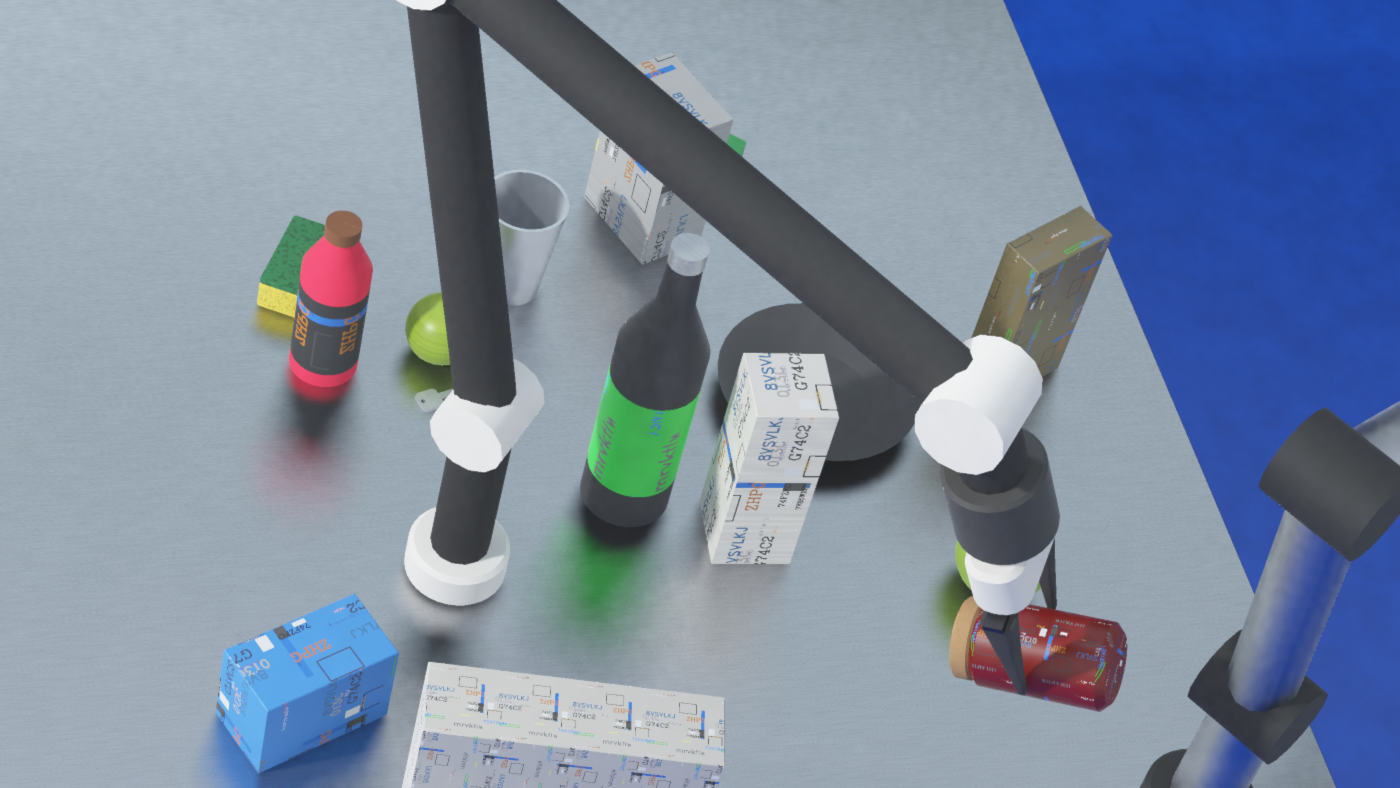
The photo places the jar at (1049, 656) at a depth of 2.31 m.
From the viewpoint of this photo, the box at (1044, 286) is 2.73 m away.
The actual distance between the key at (431, 399) and the box at (1044, 286) is close to 0.53 m.
The key at (431, 399) is at a depth of 2.71 m.
